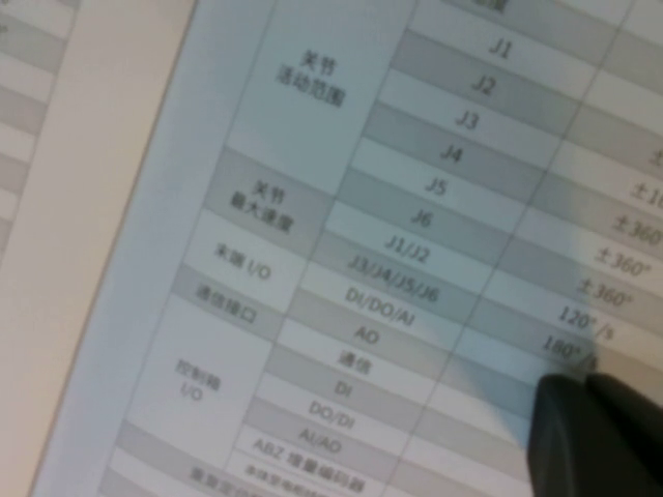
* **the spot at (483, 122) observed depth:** 0.111 meters
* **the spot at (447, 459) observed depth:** 0.125 meters
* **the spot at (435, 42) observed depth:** 0.110 meters
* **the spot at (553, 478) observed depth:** 0.102 meters
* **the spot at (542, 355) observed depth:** 0.118 meters
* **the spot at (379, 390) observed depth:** 0.125 meters
